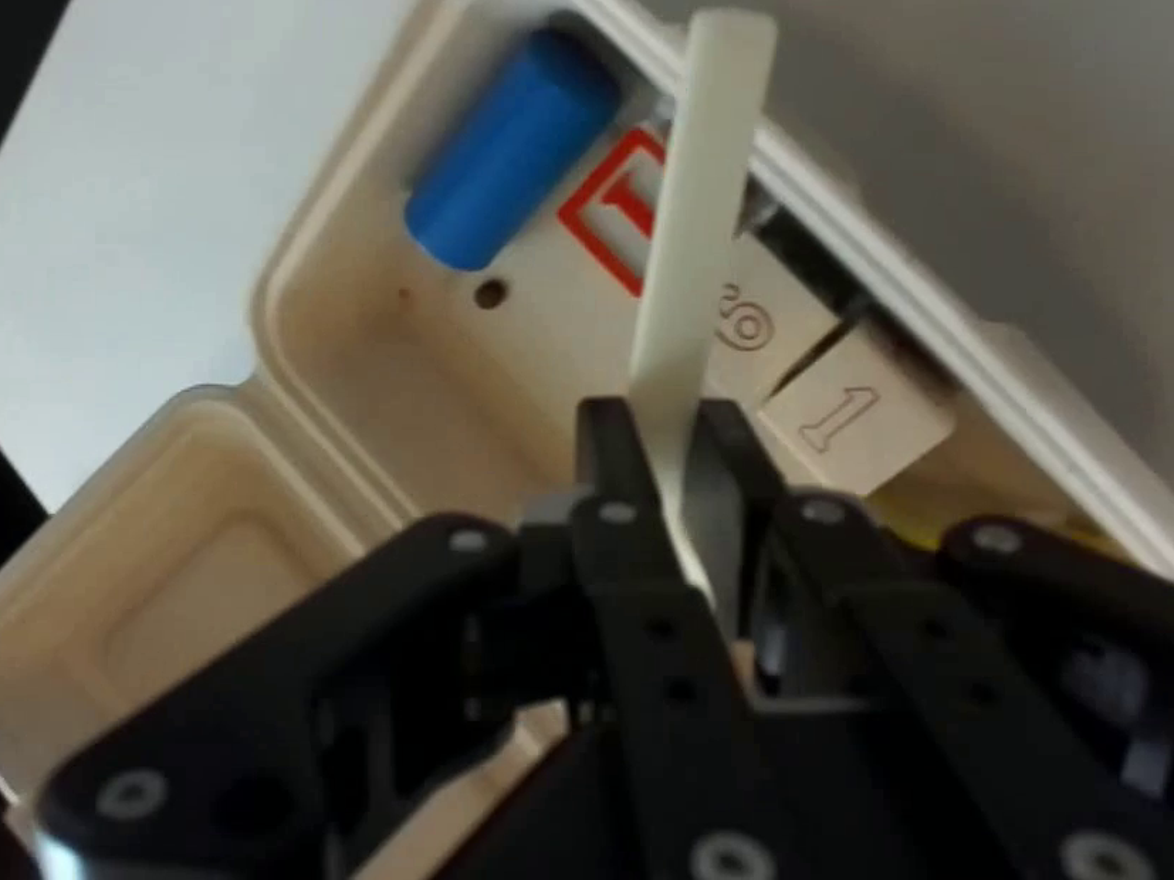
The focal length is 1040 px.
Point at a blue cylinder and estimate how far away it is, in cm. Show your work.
Position in the image: (544, 111)
Opposite edges: (424, 250), (590, 54)
Apparent span = √((590 − 424)² + (250 − 54)²) = 257 px
True span ≈ 6.6 cm
Distance from the camera = focal length × true span / apparent span = 1040 × 6.6 / 257 = 26.7 cm
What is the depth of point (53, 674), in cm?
35.5
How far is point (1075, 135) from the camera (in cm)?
22.2
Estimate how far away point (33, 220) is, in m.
0.420
